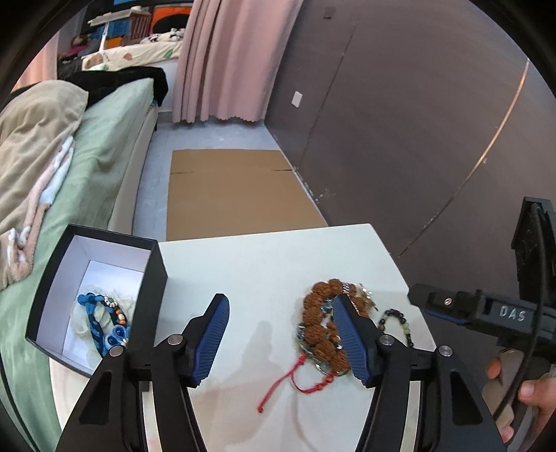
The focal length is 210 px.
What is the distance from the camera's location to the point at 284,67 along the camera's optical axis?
3.719 ft

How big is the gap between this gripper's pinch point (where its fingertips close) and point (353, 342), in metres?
0.061

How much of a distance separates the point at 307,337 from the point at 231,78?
1.510 m

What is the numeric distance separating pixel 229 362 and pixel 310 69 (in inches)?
51.33

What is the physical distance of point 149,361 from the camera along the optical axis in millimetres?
63

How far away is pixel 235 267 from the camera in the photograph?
0.221m

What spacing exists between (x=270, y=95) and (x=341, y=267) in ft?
5.073

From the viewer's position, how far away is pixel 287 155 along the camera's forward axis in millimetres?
1255

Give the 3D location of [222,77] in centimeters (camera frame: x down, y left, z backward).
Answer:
(-108.6, 37.7, -107.1)

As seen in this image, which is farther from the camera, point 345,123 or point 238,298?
point 345,123

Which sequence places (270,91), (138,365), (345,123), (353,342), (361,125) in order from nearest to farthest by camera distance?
(138,365) → (353,342) → (361,125) → (345,123) → (270,91)

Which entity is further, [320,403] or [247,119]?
[247,119]

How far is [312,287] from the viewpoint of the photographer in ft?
0.753

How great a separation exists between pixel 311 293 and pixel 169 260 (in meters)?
0.150

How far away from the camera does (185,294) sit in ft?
0.613

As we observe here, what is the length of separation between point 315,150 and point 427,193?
640 mm

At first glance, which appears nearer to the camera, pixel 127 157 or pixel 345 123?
pixel 127 157

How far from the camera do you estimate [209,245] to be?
0.748 feet

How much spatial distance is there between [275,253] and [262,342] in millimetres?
103

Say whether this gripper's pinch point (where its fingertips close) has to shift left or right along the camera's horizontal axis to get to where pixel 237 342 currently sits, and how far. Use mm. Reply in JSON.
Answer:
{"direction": "left", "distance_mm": 38}

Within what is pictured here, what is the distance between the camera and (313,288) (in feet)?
0.696

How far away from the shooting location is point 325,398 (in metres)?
0.156

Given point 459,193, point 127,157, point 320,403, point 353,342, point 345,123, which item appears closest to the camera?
point 353,342

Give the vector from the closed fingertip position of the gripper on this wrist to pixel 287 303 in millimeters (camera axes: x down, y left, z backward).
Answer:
(27, -9, -80)

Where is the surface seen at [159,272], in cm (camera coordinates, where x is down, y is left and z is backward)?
(2.6, 10.2, -16.1)

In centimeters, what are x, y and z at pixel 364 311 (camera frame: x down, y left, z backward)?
(7.5, -9.1, -20.9)

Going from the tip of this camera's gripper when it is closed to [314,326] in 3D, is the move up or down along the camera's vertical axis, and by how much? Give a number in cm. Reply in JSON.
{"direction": "down", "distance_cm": 4.0}
